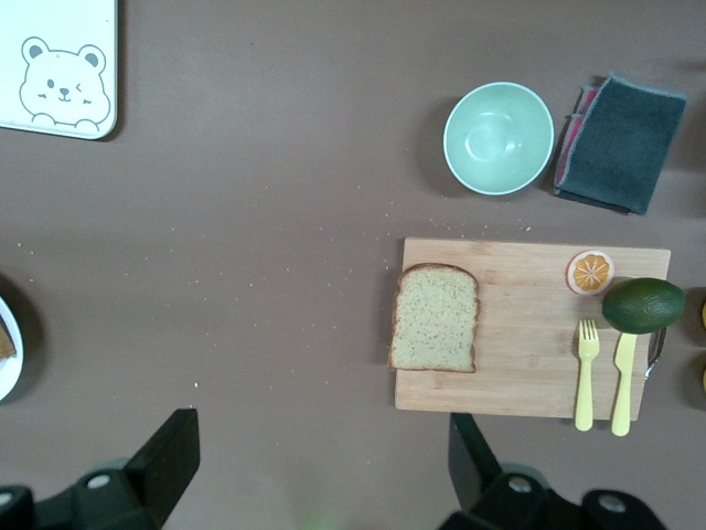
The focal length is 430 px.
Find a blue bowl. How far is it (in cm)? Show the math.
Pixel: (499, 133)
Endpoints: (498, 82), (498, 194)
Size in the image = 194 − 82 = 112 px
Real size ≈ 12.0 cm
Depth = focal length × real size ÷ size in the image = 430 × 12.0 ÷ 112 = 46.1 cm
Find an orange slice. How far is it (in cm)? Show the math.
Pixel: (591, 269)
Endpoints: (567, 272), (613, 272)
Size in the image = 613 − 567 = 46 px
Real size ≈ 5.7 cm
Depth = focal length × real size ÷ size in the image = 430 × 5.7 ÷ 46 = 53.3 cm
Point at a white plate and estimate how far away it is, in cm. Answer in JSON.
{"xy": [11, 367], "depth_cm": 58.1}
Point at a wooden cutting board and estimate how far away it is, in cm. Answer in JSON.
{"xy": [525, 375], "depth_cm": 56.7}
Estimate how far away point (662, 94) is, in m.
0.483
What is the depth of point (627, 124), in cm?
49.0
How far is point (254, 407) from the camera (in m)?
0.614
